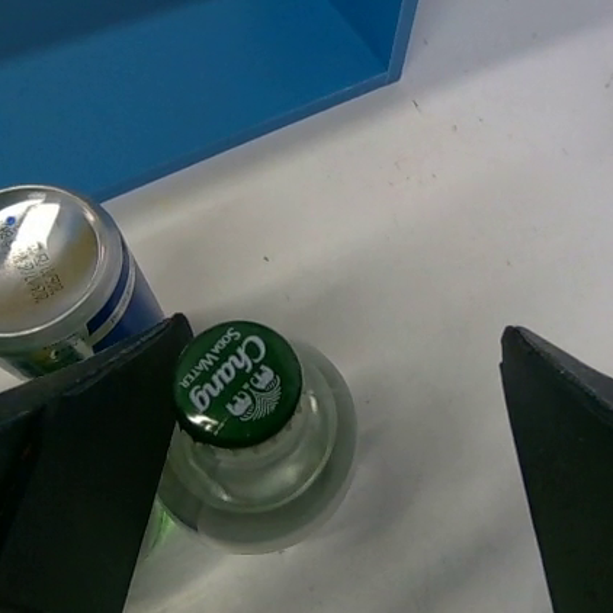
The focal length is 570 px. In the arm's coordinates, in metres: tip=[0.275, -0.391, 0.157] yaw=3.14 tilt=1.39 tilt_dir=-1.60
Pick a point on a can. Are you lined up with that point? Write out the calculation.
Can: pixel (35, 279)
Going straight down, the gripper lands at: (334, 367)
Error right in the image: about -0.082 m
Error up in the image: about 0.012 m
Image right, in the arm's axes = (cos(yaw), sin(yaw)) = (cos(3.14), sin(3.14)) = (-1.000, 0.002)
Image up, in the arm's axes = (-sin(yaw), cos(yaw)) = (-0.002, -1.000)
Move = error right * image right + error up * image up = -0.082 * (-1.000, 0.002) + 0.012 * (-0.002, -1.000) = (0.082, -0.012) m
Goal = tip + move = (0.275, -0.391) + (0.082, -0.012) = (0.357, -0.403) m
Length of the move = sqrt(0.082^2 + (-0.012)^2) = 0.083 m
Lined up (within 0.02 m)? 0.083 >= 0.02, so no
